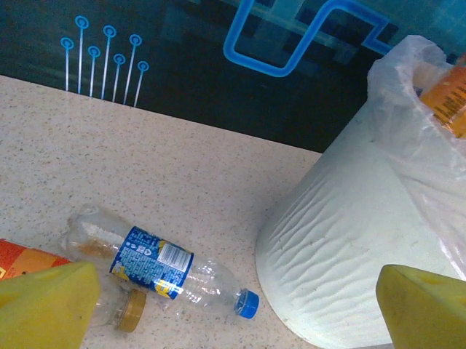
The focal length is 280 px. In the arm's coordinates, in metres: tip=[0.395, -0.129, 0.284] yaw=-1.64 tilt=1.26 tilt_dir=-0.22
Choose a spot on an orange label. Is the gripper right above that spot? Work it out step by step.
Orange label: at (20, 259)
Going straight down, the gripper lands: below the picture
Gap right in the picture: about -0.115 m
Gap up in the picture: about 0.073 m
Picture right, in the arm's axes = (cos(yaw), sin(yaw)) = (cos(-1.64), sin(-1.64)) = (-0.069, -0.998)
Picture up, in the arm's axes = (-sin(yaw), cos(yaw)) = (0.998, -0.069)
Move = gap right * picture right + gap up * picture up = -0.115 * (-0.069, -0.998) + 0.073 * (0.998, -0.069) = (0.081, 0.110) m
Goal = tip + move = (0.395, -0.129) + (0.081, 0.110) = (0.476, -0.019) m
Length of the move = sqrt(0.081^2 + 0.110^2) = 0.137 m
Lined up (within 0.02 m)? 0.137 >= 0.02, so no
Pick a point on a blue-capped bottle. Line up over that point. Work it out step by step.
Blue-capped bottle: at (121, 250)
Going straight down, the gripper lands: below the picture
Gap right in the picture: about -0.034 m
Gap up in the picture: about 0.103 m
Picture right, in the arm's axes = (cos(yaw), sin(yaw)) = (cos(-1.64), sin(-1.64)) = (-0.069, -0.998)
Picture up, in the arm's axes = (-sin(yaw), cos(yaw)) = (0.998, -0.069)
Move = gap right * picture right + gap up * picture up = -0.034 * (-0.069, -0.998) + 0.103 * (0.998, -0.069) = (0.105, 0.027) m
Goal = tip + move = (0.395, -0.129) + (0.105, 0.027) = (0.500, -0.102) m
Length of the move = sqrt(0.105^2 + 0.027^2) = 0.108 m
Lined up already (within 0.02 m)? 0.108 >= 0.02, so no
